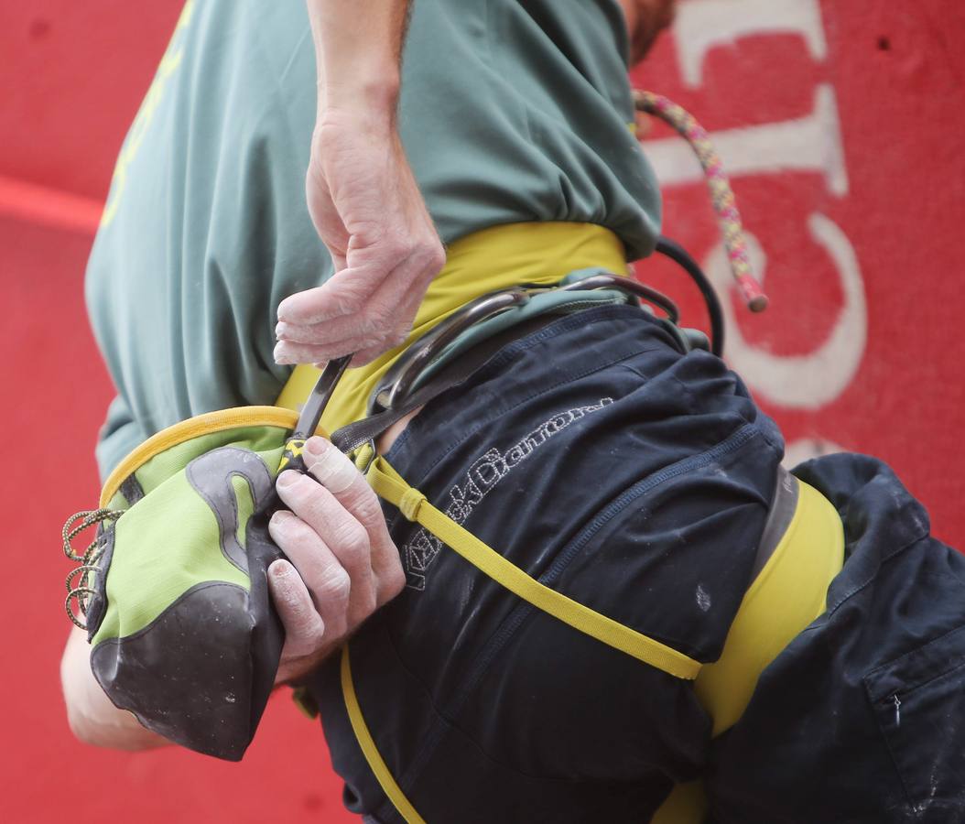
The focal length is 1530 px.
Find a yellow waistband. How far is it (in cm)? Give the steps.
Location: (465, 286)
Endpoints: (288, 407), (595, 225)
Size in pixels = sqrt((595 - 288)^2 + (407 - 225)^2) = 357 px
True size: about 19.6 cm
Distance = focal length * true size / size in pixels = 1530 * 19.6 / 357 = 84.0 cm
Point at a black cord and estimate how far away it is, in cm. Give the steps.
Location: (700, 285)
Endpoints: (661, 234), (722, 352)
Size in pixels = sqrt((722 - 661)^2 + (352 - 234)^2) = 133 px
True size: about 8.9 cm
Distance = focal length * true size / size in pixels = 1530 * 8.9 / 133 = 102.4 cm
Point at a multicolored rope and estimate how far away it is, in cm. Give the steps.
Location: (716, 190)
Endpoints: (650, 92), (766, 306)
Size in pixels = sqrt((766 - 650)^2 + (306 - 92)^2) = 243 px
True size: about 17.4 cm
Distance = focal length * true size / size in pixels = 1530 * 17.4 / 243 = 109.6 cm
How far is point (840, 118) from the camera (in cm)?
141.8
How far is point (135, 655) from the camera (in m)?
0.701
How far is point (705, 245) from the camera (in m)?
1.481
